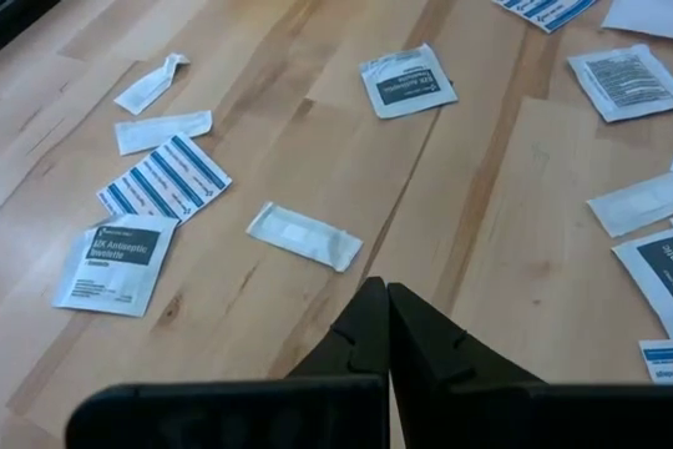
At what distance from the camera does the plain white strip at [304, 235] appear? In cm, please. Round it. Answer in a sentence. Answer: From the viewpoint of this photo, the plain white strip at [304, 235] is 21 centimetres away.
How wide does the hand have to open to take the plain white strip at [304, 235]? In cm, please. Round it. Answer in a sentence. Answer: The plain white strip at [304, 235] measures 2 centimetres across.
